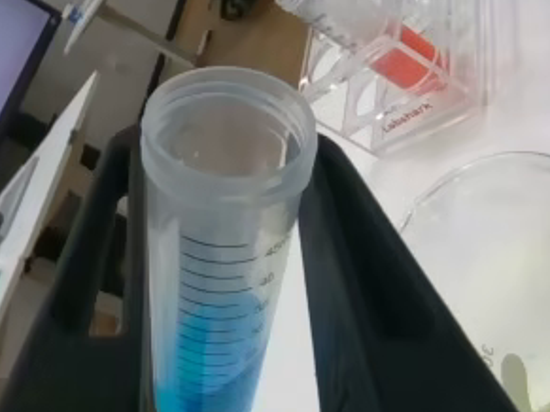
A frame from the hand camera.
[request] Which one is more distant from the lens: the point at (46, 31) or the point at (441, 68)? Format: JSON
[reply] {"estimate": "point at (46, 31)"}
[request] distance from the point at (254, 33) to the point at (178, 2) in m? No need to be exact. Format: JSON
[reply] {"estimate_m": 1.8}
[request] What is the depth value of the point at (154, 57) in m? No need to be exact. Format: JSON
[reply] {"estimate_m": 4.1}
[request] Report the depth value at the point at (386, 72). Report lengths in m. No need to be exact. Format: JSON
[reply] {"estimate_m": 0.4}
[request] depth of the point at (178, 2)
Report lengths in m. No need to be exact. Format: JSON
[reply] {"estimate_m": 4.4}
